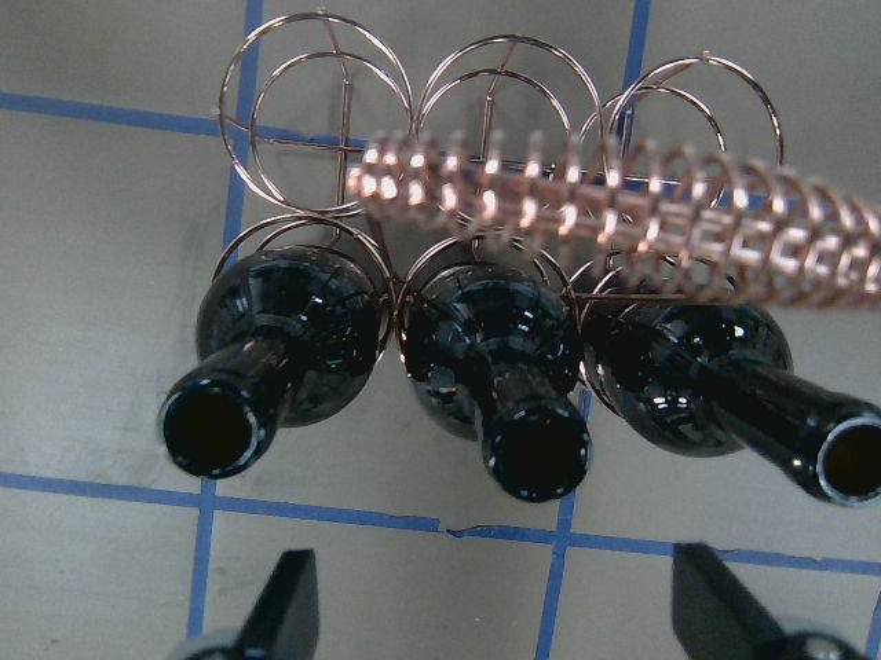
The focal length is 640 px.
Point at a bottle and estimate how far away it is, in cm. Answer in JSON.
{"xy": [304, 370], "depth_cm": 21.3}
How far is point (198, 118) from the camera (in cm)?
38.7
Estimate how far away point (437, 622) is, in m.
0.434
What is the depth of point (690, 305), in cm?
25.9
